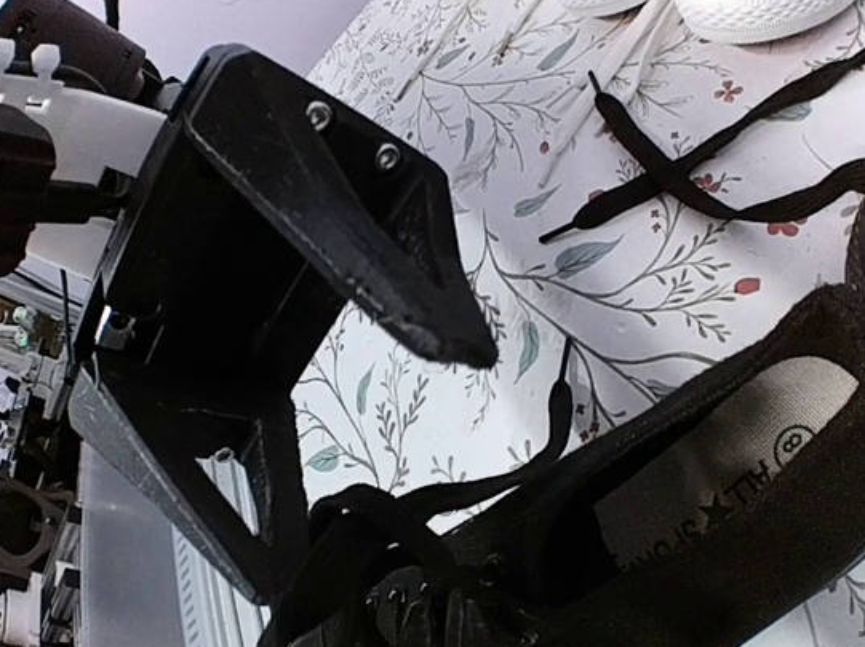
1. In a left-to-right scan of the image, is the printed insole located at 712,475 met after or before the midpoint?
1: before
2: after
2
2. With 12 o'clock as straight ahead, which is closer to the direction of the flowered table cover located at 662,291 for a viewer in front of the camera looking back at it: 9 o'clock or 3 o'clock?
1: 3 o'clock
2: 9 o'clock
2
